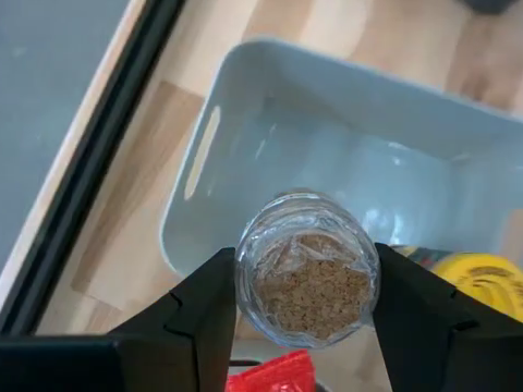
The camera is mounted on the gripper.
1. Moving the small round spice jar toward the light grey bin at 429,163: is that a move to the left or to the right in this view?
Right
2. With fingers that open to 0.03 m, is the small round spice jar too wide for the gripper to close around it? Write 1 for yes and 0 for no.
1
3. Within the camera frame, is the light grey bin at 429,163 situated up or down from the small round spice jar?
Up
